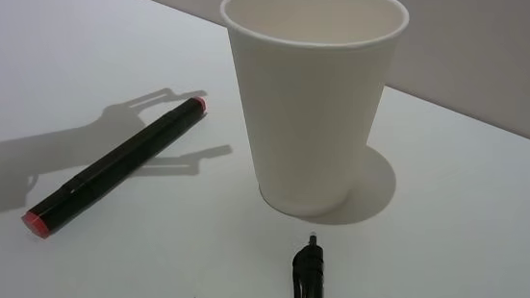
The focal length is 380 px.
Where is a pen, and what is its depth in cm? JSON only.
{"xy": [103, 175], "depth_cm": 24.7}
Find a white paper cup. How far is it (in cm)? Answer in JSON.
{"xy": [342, 22], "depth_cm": 21.4}
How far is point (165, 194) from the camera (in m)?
0.262
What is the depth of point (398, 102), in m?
0.351
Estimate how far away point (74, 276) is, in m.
0.212
